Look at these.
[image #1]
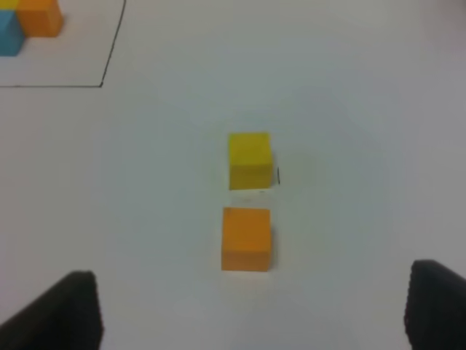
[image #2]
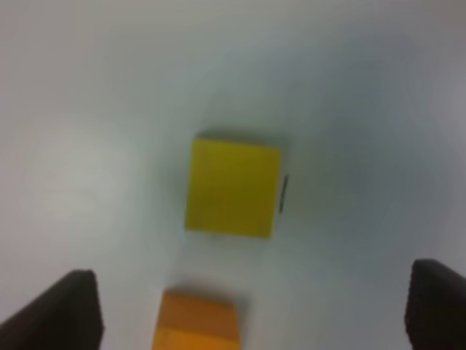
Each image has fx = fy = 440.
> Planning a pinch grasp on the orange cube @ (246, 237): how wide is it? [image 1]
About 4 cm.
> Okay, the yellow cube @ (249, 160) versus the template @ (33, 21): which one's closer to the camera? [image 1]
The yellow cube, I think.
